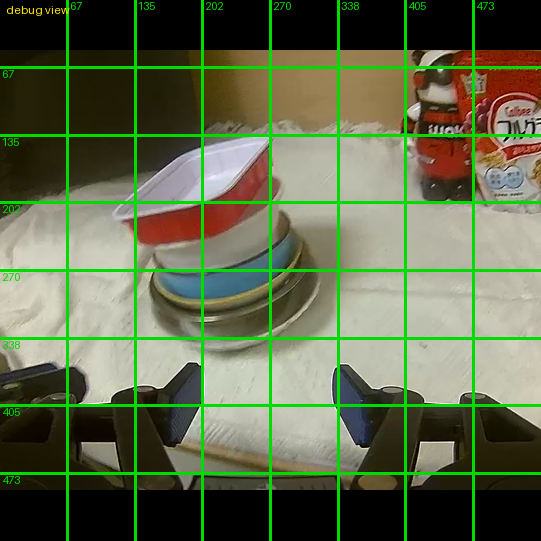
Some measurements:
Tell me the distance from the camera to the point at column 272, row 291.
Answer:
approx. 33.3cm
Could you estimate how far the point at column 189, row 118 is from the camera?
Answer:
approx. 58.0cm
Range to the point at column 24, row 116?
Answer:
approx. 67.7cm
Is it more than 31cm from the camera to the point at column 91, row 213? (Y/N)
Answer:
Y
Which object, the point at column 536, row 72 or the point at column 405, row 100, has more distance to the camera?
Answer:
the point at column 405, row 100
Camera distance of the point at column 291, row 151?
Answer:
approx. 63.1cm
